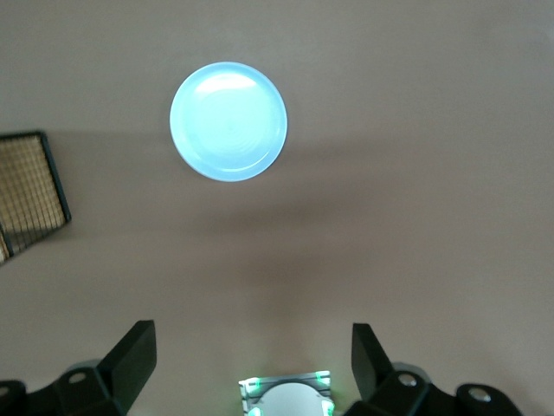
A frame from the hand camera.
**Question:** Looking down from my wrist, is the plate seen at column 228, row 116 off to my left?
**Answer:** yes

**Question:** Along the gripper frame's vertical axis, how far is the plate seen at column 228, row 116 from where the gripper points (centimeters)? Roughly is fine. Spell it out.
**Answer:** up: seventeen centimetres

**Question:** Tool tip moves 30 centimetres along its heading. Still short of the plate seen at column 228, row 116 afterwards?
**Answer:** yes

